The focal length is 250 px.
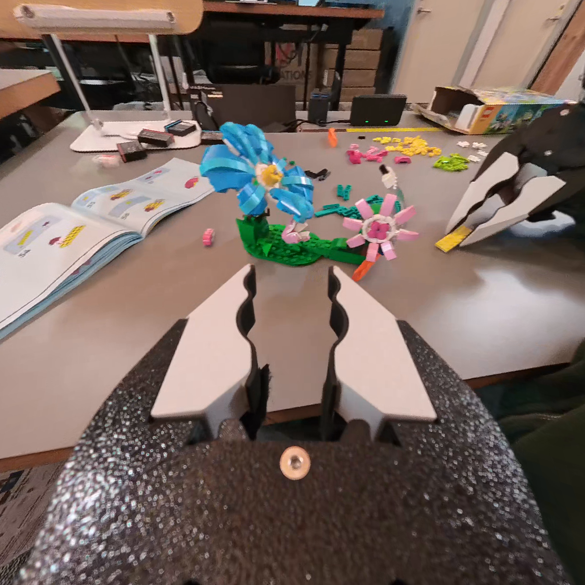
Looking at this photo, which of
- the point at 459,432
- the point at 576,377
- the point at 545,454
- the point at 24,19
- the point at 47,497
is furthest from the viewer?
the point at 47,497

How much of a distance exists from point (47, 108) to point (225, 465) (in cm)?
267.5

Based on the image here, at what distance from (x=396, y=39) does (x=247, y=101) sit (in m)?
4.059

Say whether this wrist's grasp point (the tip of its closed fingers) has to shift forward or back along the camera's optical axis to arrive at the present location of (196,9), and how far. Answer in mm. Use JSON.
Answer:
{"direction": "forward", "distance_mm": 283}

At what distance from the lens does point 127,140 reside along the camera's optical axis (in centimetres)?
47.5

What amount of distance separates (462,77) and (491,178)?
483.5cm

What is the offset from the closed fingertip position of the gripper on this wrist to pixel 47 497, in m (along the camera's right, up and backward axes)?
(-0.458, -0.397, -0.305)

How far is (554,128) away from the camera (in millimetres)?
252

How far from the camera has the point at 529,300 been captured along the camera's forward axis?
246mm

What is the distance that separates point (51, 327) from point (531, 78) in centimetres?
589.5

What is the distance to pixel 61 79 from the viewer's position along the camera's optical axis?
1.468m

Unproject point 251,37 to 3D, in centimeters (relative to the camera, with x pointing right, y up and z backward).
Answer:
(-22.6, 142.1, -136.5)

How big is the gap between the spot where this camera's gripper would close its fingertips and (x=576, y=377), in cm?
21.6

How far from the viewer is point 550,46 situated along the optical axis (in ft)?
10.997

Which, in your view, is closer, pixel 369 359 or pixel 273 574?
pixel 273 574

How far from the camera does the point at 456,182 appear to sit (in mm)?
416

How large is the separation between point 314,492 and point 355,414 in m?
0.028

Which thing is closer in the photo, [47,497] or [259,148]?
[259,148]

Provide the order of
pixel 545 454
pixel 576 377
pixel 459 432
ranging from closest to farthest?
pixel 459 432 < pixel 545 454 < pixel 576 377

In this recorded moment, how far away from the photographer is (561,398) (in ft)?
0.589

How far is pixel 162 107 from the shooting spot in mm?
1579

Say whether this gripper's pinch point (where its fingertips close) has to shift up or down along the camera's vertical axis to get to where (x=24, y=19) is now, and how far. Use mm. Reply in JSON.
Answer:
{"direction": "up", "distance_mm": 343}

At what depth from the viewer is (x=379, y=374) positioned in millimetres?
72

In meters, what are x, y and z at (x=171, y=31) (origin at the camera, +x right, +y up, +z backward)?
(-0.208, 0.450, -0.423)

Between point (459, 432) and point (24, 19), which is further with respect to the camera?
point (24, 19)

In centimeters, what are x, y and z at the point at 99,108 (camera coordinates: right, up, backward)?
(-140.8, 133.9, -178.8)
